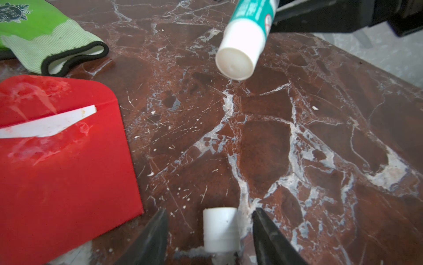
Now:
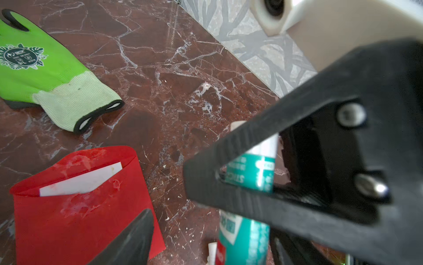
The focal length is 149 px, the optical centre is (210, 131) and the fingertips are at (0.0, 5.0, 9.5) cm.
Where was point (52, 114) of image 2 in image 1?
[22, 57]
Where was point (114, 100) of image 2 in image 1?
[94, 41]
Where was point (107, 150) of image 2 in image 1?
[71, 84]
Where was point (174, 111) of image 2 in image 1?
[171, 56]
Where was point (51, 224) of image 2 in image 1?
out of view
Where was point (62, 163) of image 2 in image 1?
[5, 92]
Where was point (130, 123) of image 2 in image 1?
[116, 69]
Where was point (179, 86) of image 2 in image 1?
[180, 33]
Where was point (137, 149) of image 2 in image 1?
[120, 95]
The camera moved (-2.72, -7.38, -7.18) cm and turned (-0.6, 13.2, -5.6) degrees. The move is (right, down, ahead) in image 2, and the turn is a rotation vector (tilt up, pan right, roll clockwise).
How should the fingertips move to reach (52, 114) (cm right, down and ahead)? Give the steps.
Match in image 1: (22, 57)
Lens distortion: small
Corrected for the turn = (22, 57) rotated by (0.6, -13.2, 5.6) degrees = (-95, -7)
Parallax in x = -95 - 52 = -147 px
Pixels from centre = -95 - 210 = -305 px
Depth = (focal length * move right - pixels from centre * move ahead) / parallax = (149 * (-2.72) - (-305) * (-7.18)) / (-147) = (-405.28 - 2189.9) / (-147) = -2595.18 / (-147) = 17.7 cm
Right of the camera: about -18.9 cm
Down from the camera: about -1.9 cm
From the fingertips = (right, down, depth) - fingertips = (-18.9, -1.9, 17.7) - (0.0, 5.0, 9.5) = (-18.9, -6.9, 8.2) cm
Would closing now pinch that exact spot? no
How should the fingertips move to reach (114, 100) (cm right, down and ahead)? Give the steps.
Match in image 1: (94, 41)
Lens distortion: small
Corrected for the turn = (94, 41) rotated by (0.6, -13.2, 5.6) degrees = (37, 1)
Parallax in y = 1 - 100 = -99 px
Pixels from centre = 1 - 131 = -130 px
Depth = (focal length * move down - pixels from centre * move ahead) / parallax = (149 * (-7.38) - (-130) * (-7.18)) / (-99) = (-1099.62 - 933.4) / (-99) = -2033.02 / (-99) = 20.5 cm
Right of the camera: about -13.2 cm
Down from the camera: about -4.1 cm
From the fingertips = (right, down, depth) - fingertips = (-13.2, -4.1, 20.5) - (0.0, 5.0, 9.5) = (-13.2, -9.1, 11.0) cm
Would closing now pinch that exact spot? no
